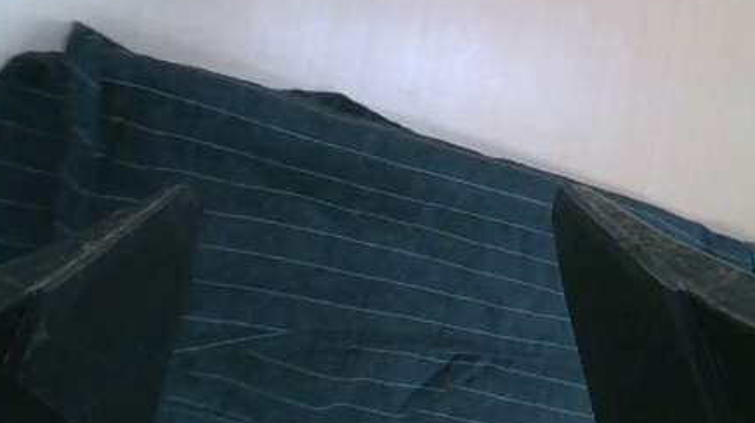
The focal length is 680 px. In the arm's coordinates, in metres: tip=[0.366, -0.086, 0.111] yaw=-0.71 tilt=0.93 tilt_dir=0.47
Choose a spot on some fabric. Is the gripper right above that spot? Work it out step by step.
Fabric: at (375, 373)
Spot straight below the gripper: (265, 161)
Gap right in the image ≈ 0.041 m
Gap up in the image ≈ -0.082 m
Image right, in the arm's axes = (cos(yaw), sin(yaw)) = (cos(-0.71), sin(-0.71)) = (0.758, -0.652)
Image up, in the arm's axes = (-sin(yaw), cos(yaw)) = (0.652, 0.758)
Move = gap right * image right + gap up * image up = 0.041 * (0.758, -0.652) + (-0.082) * (0.652, 0.758) = (-0.022, -0.089) m
Goal = tip + move = (0.366, -0.086) + (-0.022, -0.089) = (0.344, -0.175) m
Distance to move = sqrt((-0.022)^2 + (-0.089)^2) = 0.092 m
Lined up (within 0.02 m)? 0.092 >= 0.02, so no
